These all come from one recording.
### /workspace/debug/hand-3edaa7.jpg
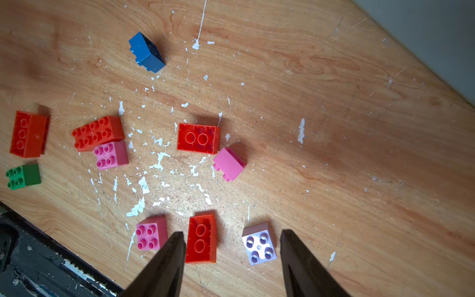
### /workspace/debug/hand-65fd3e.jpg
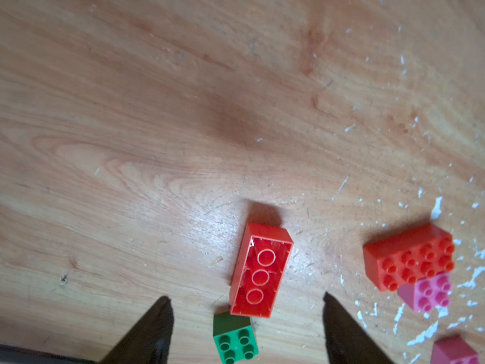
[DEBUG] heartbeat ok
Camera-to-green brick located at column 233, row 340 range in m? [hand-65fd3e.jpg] 0.173 meters
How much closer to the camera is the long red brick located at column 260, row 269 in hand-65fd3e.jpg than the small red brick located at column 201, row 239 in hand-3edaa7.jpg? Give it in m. 0.052 meters
